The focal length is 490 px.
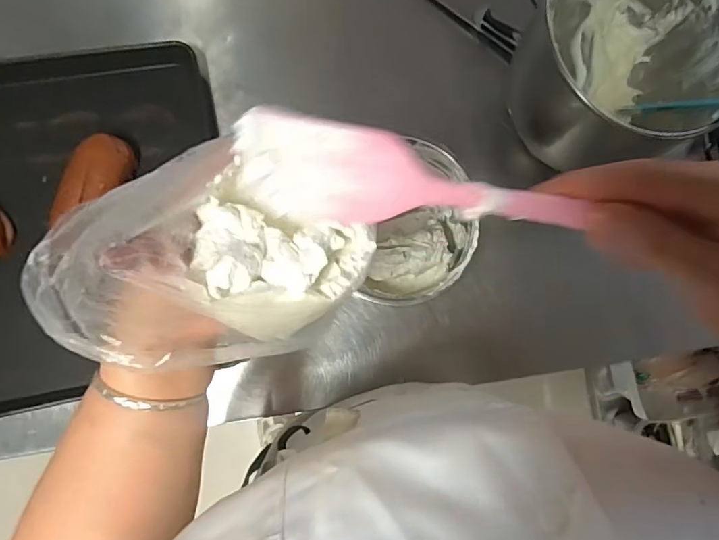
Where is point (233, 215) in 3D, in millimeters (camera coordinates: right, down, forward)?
(-59, -25, 248)

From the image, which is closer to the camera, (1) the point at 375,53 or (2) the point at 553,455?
(2) the point at 553,455

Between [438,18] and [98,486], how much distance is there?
0.657 metres

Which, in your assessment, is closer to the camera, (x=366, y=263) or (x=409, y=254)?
(x=366, y=263)

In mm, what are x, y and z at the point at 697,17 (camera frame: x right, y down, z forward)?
(379, -280, 521)

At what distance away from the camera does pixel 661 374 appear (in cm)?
112.5

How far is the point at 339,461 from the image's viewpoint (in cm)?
24.9

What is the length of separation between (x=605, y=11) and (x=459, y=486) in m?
0.600

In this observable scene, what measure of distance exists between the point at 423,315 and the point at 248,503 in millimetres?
398

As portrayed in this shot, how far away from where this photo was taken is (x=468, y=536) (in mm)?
208

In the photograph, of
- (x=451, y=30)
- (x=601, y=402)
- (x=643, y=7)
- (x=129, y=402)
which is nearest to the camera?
(x=129, y=402)

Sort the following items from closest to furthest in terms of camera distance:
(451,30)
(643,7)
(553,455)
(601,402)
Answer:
1. (553,455)
2. (643,7)
3. (451,30)
4. (601,402)

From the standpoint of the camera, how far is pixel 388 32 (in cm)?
71.1

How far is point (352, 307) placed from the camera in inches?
24.16

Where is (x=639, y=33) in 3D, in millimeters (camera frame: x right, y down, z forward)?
(350, -293, 587)

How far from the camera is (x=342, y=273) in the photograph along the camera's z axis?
0.250m

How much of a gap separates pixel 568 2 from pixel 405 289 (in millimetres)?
391

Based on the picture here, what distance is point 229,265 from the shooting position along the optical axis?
22.4 cm

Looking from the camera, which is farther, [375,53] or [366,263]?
[375,53]

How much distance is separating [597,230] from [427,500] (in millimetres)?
146

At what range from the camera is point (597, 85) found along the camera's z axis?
2.111 feet

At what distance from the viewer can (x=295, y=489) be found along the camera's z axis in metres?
0.240

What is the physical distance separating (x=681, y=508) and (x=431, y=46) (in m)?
0.639
